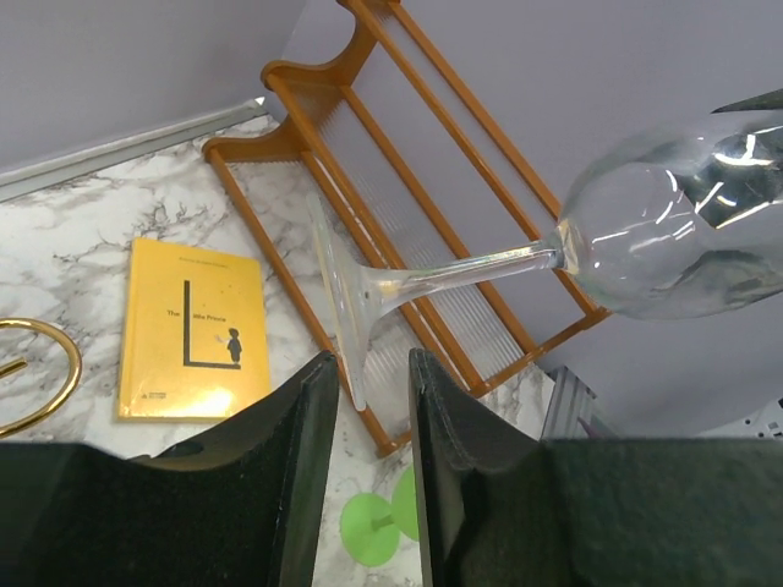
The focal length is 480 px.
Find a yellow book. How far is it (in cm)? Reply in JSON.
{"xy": [193, 345], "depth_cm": 51.0}
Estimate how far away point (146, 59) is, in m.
0.57
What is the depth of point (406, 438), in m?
0.57
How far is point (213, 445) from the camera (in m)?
0.08
